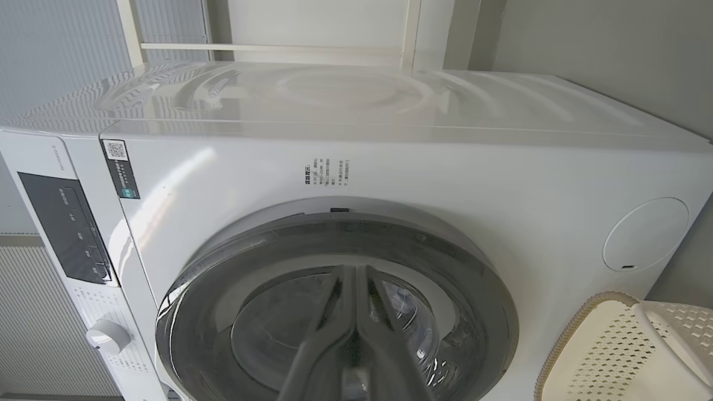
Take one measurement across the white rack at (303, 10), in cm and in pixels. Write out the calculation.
Actual size ≈ 81.6 cm
Endpoints: (118, 10), (419, 10)
Size in the image = 419 - 118 = 301 px
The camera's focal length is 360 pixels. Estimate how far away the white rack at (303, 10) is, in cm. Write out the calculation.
Depth = focal length * actual size / size in the image = 360 * 81.6 / 301 = 97.6 cm
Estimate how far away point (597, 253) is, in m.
0.427
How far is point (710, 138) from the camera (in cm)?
40.3
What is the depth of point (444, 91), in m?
0.533
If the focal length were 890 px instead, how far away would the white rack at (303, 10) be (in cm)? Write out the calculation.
Depth = focal length * actual size / size in the image = 890 * 81.6 / 301 = 241.3 cm
